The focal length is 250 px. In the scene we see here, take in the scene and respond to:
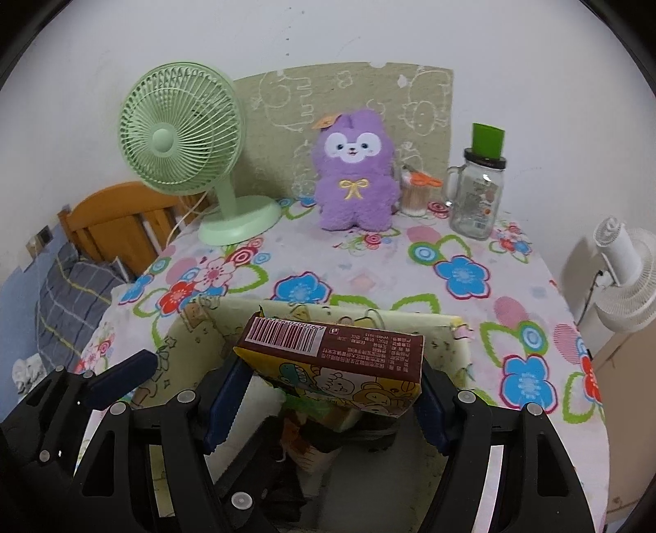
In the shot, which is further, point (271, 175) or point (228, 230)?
point (271, 175)

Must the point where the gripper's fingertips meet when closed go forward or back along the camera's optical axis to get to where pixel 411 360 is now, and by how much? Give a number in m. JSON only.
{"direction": "back", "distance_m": 0.046}

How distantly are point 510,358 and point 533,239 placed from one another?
45.2 cm

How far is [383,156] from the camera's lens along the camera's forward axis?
36.2 cm

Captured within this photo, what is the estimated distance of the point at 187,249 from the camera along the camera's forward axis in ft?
1.384

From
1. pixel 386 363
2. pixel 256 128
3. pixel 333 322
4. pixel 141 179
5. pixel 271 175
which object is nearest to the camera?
pixel 386 363

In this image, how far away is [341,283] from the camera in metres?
0.317

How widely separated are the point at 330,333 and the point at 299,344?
0.013 m

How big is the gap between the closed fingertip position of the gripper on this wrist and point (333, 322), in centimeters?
3.0

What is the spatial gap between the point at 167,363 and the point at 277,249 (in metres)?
0.269

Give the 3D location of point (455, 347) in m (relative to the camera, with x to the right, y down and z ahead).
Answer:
(0.076, 0.039, 0.132)

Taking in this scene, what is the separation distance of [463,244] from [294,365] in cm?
36.4

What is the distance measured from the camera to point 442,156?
0.413 meters

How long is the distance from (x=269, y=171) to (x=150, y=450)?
0.527 m

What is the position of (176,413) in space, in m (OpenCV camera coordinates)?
(-0.047, 0.042, 0.062)

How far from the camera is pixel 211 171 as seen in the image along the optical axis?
1.026 ft

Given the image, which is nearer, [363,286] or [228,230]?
[363,286]

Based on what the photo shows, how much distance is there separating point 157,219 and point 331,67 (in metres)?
0.596

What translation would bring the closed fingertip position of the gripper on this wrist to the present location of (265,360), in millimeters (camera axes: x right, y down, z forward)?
(-25, -6, -36)

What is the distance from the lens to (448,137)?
15.19 inches

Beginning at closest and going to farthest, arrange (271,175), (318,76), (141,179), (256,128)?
(141,179), (318,76), (256,128), (271,175)

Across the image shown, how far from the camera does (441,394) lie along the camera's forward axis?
74 mm

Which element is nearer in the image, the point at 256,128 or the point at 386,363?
the point at 386,363

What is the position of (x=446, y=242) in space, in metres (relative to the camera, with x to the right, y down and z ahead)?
(0.190, -0.062, 0.364)

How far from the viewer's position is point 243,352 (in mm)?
95

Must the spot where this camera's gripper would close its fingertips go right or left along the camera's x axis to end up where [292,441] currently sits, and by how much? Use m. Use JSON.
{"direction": "left", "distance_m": 0.022}

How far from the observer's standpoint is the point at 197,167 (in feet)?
0.967
